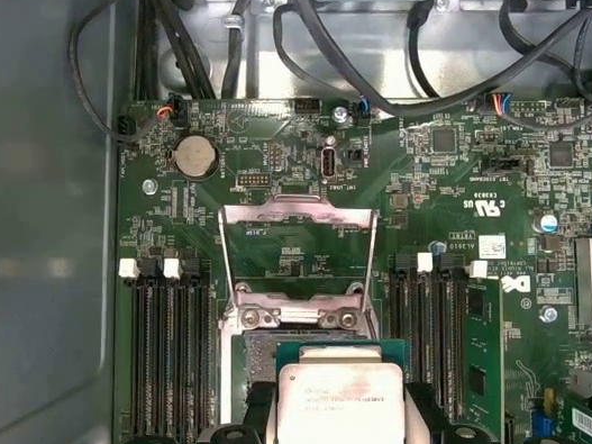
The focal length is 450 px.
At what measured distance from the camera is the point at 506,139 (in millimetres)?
217

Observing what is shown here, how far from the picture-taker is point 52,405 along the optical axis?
0.570 ft

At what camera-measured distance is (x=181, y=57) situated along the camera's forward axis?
9.34 inches

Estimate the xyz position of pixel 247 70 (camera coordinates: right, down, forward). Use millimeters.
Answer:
(-26, -82, 242)

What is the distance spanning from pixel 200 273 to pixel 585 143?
200 mm

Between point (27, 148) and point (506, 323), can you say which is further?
point (506, 323)

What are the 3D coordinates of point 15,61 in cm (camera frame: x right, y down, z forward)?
(-9.5, -5.4, 15.4)

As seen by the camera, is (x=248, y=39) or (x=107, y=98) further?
(x=248, y=39)

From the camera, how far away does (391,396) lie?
0.495 feet

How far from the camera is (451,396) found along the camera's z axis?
0.675 ft

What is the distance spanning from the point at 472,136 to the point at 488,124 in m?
0.010

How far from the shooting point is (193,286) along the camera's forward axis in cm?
21.6

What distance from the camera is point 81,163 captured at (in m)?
0.197

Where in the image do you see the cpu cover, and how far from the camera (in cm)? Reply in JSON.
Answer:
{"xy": [294, 211], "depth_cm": 21.8}

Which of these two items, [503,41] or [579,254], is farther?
[503,41]

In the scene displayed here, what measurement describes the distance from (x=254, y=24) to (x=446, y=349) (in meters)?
0.196

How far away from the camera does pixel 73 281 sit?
0.190 m

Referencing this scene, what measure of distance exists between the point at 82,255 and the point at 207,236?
0.182ft
